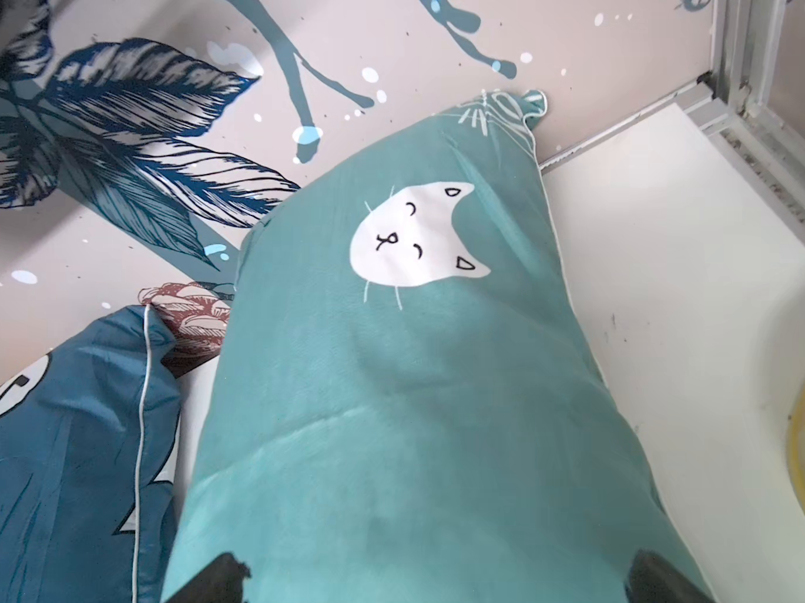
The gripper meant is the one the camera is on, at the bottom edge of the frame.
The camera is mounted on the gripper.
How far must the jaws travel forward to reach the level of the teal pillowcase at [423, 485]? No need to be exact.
2 inches
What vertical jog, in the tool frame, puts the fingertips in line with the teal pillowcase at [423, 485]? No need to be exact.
1 inch down
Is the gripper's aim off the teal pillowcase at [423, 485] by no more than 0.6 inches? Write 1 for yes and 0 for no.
0
